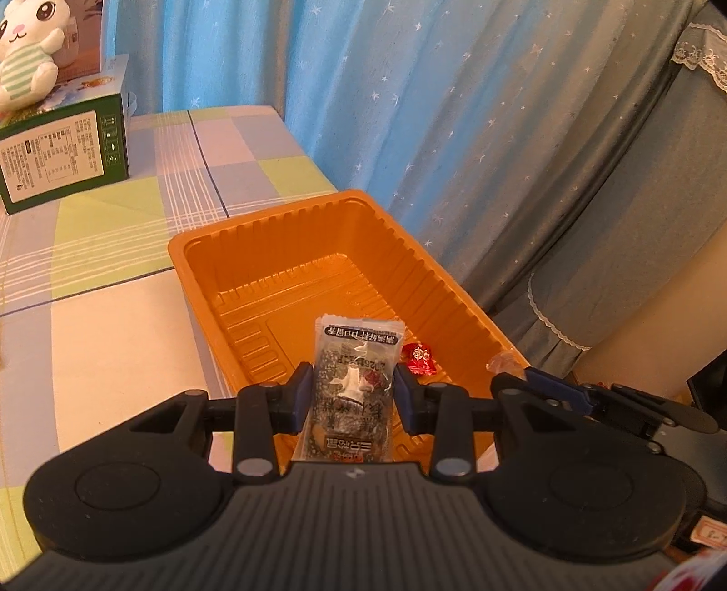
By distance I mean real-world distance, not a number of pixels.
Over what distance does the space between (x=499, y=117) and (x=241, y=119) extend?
666 millimetres

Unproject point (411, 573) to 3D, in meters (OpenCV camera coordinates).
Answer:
(0.008, 0.041, 0.036)

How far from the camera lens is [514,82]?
0.695 m

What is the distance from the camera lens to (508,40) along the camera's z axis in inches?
23.17

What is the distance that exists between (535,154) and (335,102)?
560 mm

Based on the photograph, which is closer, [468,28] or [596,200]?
[468,28]

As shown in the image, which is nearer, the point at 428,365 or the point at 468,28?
the point at 428,365

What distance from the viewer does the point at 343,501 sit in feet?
0.170

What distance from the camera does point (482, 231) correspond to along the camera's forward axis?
3.377 ft

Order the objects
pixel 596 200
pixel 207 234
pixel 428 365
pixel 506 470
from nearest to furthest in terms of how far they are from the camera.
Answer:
pixel 506 470
pixel 207 234
pixel 428 365
pixel 596 200

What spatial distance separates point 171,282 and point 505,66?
0.864 metres

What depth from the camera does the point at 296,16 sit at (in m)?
0.500

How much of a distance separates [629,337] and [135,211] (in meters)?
1.489

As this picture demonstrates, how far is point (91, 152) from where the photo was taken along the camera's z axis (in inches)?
12.05

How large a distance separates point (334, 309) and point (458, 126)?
0.714m

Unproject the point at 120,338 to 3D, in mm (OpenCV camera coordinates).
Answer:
(-207, 45, 248)

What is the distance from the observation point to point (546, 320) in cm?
103.2

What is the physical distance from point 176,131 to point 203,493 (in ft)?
1.912

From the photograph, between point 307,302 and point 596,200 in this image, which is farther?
point 596,200

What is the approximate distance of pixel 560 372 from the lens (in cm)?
110.2

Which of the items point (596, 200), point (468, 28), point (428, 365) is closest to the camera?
point (428, 365)

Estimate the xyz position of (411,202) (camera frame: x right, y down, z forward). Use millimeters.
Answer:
(179, -264, 1024)

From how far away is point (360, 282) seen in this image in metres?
0.366
